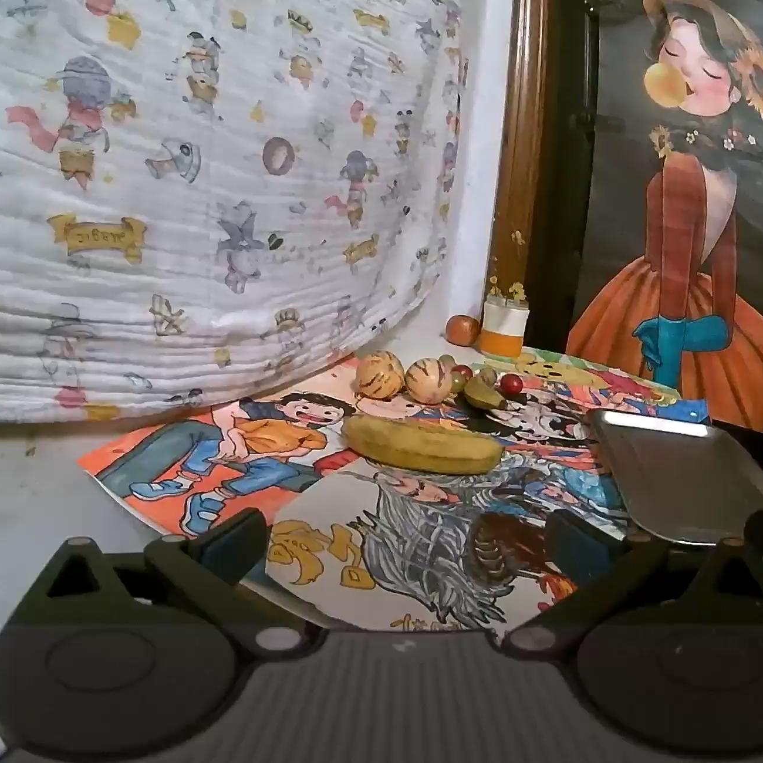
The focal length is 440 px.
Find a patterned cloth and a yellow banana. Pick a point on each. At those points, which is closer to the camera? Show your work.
Patterned cloth: pixel (167, 205), depth ≈ 24.2 cm
Yellow banana: pixel (422, 449), depth ≈ 32.2 cm
Compare the depths: 24.2 < 32.2
Closer: patterned cloth
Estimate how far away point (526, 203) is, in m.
0.760
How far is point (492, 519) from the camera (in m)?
0.266
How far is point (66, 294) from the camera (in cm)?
19.8
